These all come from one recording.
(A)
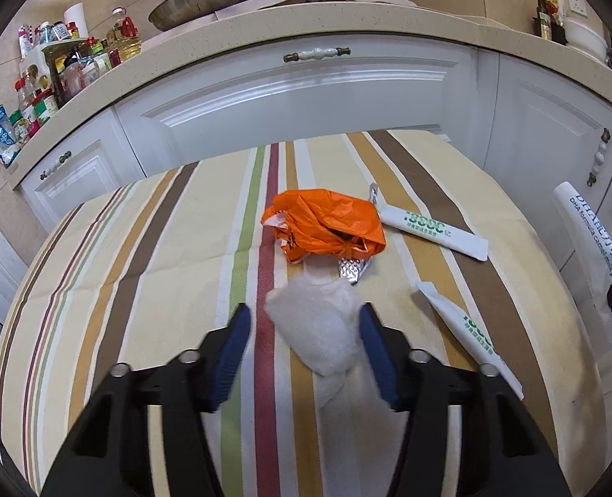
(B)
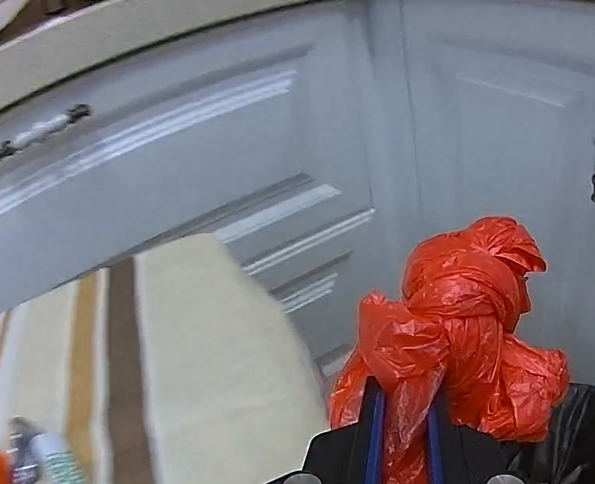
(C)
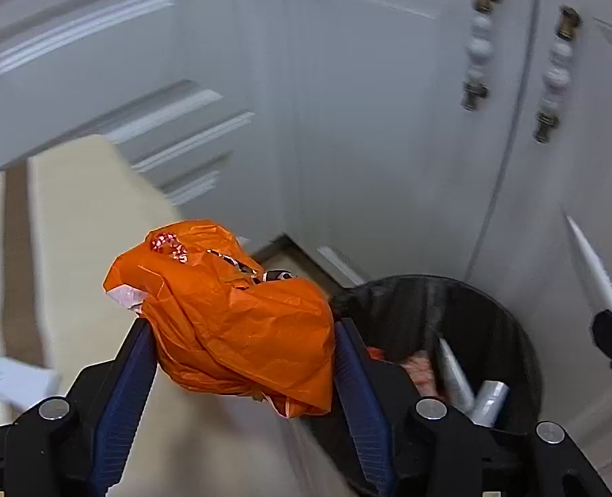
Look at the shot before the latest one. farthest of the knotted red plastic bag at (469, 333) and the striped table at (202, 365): the striped table
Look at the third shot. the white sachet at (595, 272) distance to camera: 0.160 meters
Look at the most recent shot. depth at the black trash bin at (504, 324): 0.451 meters
